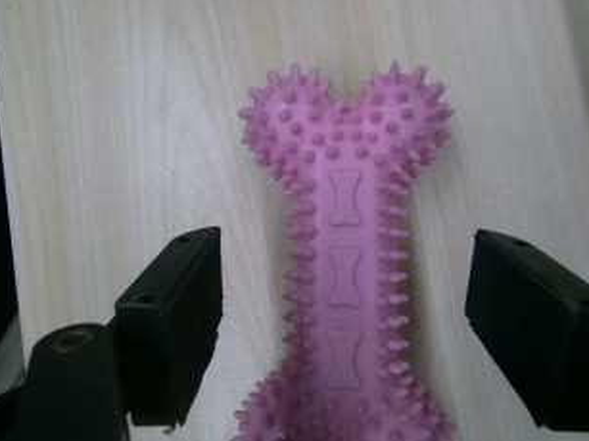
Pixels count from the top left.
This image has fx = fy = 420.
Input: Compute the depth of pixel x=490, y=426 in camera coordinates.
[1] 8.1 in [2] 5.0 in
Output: 2
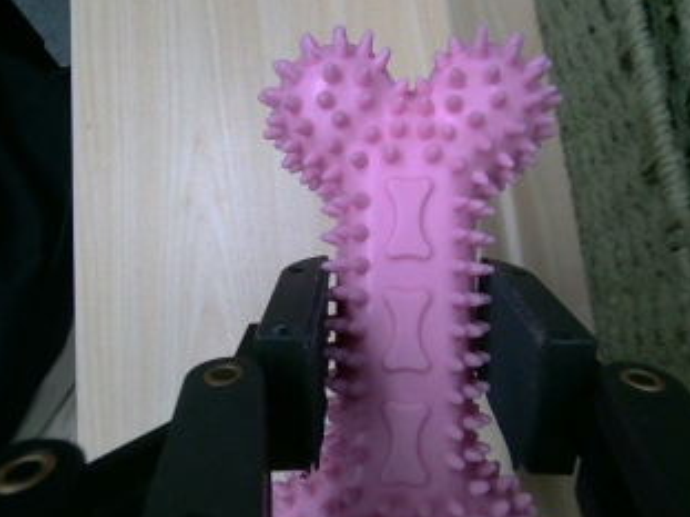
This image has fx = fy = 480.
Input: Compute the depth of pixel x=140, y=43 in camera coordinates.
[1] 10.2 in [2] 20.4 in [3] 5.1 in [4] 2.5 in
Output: 1
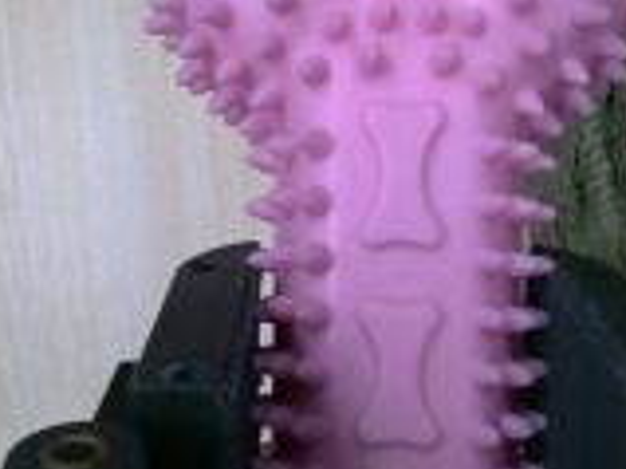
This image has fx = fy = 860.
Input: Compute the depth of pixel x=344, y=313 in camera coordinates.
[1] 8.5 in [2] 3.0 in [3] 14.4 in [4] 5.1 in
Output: 2
